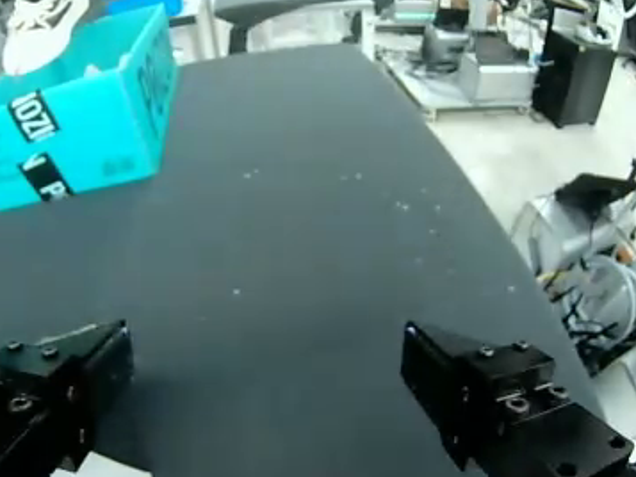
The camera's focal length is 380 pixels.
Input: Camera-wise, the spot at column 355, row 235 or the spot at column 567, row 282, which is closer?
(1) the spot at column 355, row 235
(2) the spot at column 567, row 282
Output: (1)
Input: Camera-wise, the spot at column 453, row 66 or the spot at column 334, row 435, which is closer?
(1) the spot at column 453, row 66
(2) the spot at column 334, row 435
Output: (2)
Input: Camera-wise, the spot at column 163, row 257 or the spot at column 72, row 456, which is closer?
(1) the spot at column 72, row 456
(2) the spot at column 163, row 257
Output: (1)
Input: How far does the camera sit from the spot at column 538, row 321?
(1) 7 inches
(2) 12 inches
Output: (2)
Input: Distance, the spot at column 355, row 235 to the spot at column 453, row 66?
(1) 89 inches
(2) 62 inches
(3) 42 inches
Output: (1)
